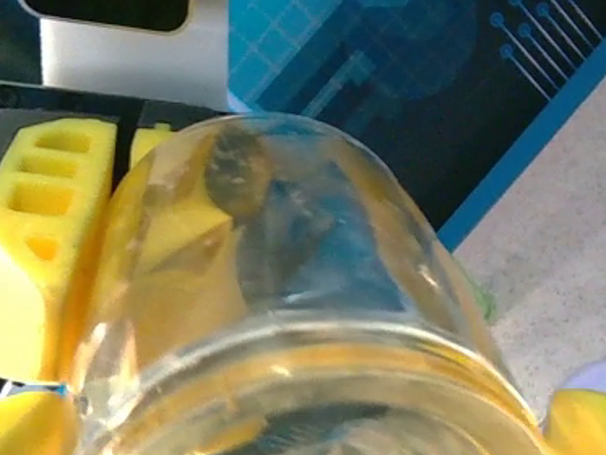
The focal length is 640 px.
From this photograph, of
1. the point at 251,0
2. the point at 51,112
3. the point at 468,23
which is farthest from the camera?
the point at 468,23

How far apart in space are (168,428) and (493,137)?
84.1 cm

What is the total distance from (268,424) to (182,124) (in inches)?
3.84

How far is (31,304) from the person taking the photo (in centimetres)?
9.6

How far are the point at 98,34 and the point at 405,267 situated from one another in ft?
0.389

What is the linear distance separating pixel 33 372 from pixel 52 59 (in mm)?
102

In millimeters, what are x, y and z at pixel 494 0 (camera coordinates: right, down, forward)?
(246, -291, 799)

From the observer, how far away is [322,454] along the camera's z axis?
68 mm

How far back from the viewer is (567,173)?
0.714 meters

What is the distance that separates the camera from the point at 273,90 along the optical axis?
76.0 centimetres

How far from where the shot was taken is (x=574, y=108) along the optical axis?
2.632 feet

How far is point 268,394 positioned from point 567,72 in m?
0.895

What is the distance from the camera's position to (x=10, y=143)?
0.127 m

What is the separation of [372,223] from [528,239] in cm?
64.2

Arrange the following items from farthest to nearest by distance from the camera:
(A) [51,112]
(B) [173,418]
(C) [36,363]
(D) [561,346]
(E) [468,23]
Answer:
(E) [468,23] > (D) [561,346] > (A) [51,112] > (C) [36,363] > (B) [173,418]

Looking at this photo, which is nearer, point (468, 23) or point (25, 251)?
point (25, 251)

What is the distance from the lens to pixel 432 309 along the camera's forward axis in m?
0.077

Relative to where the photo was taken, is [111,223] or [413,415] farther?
[111,223]

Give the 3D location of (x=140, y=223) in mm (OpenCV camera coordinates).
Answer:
(-26, -1, 101)

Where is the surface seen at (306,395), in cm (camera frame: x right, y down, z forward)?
(0.0, 1.7, 6.5)

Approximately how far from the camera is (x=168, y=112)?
153mm

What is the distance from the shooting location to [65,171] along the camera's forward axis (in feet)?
0.411

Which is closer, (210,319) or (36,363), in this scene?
(210,319)
